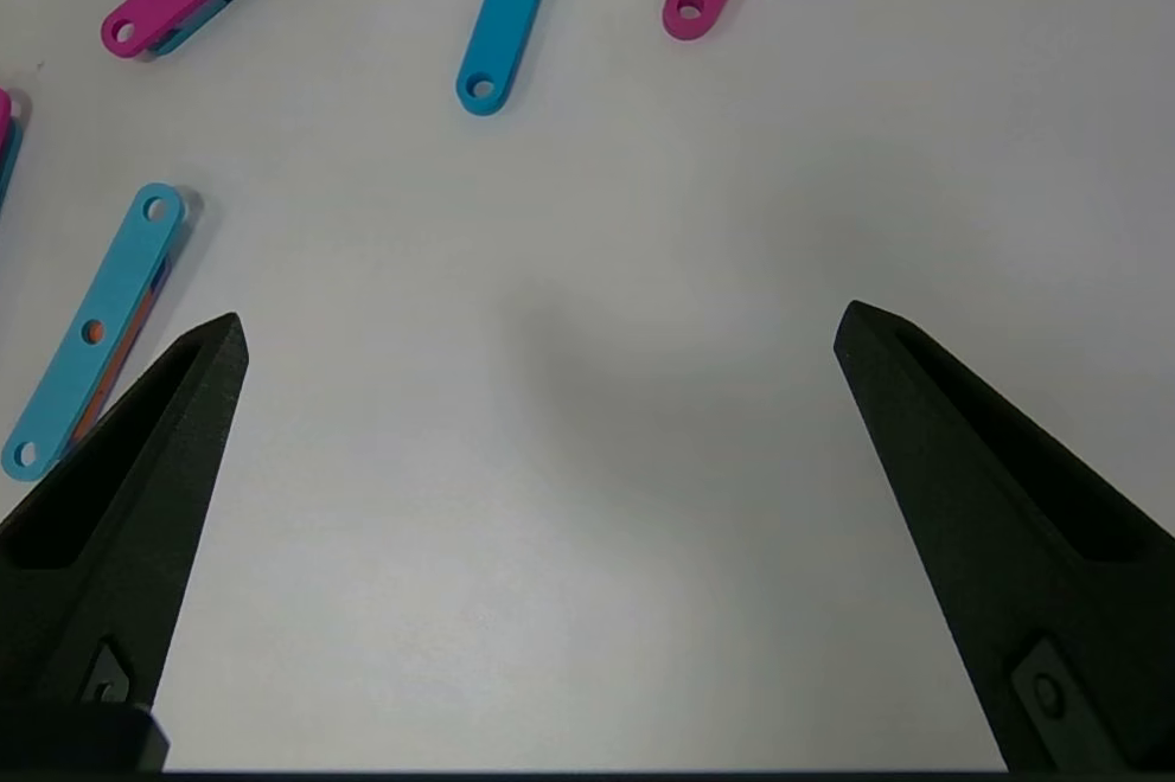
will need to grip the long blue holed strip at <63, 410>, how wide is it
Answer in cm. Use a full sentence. The span of the long blue holed strip at <63, 410> from edge to edge is 2.3 cm.
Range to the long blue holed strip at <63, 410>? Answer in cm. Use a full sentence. Along the camera's viewing axis, the long blue holed strip at <63, 410> is 27.6 cm out.
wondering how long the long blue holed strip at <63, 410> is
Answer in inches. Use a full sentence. Along its longest axis, the long blue holed strip at <63, 410> measures 4.6 in.
